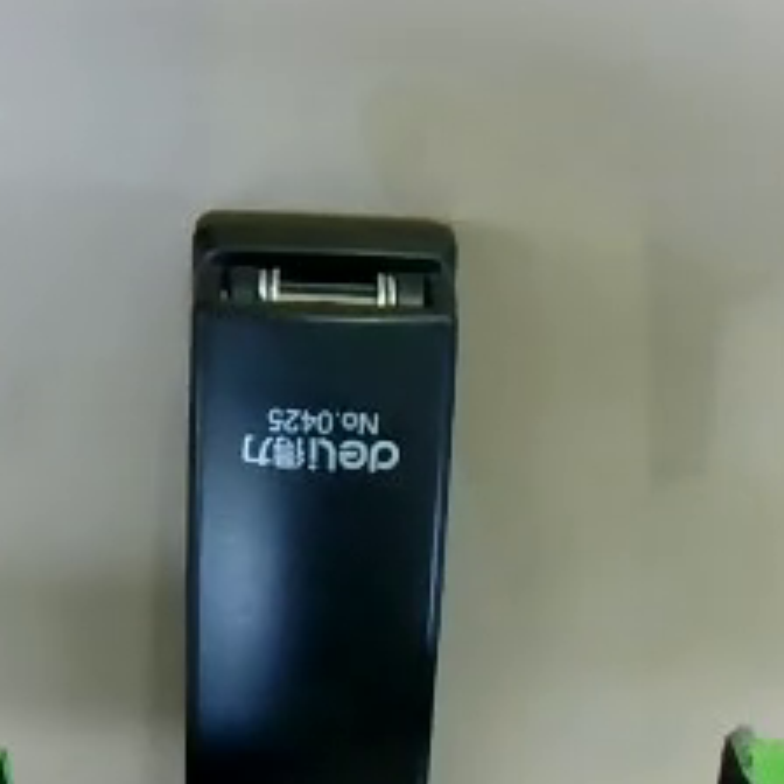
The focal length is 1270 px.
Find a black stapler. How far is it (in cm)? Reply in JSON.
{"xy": [320, 666], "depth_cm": 13.4}
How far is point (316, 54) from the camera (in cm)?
15.2
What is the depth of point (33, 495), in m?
0.172
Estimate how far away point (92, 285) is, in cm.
16.1
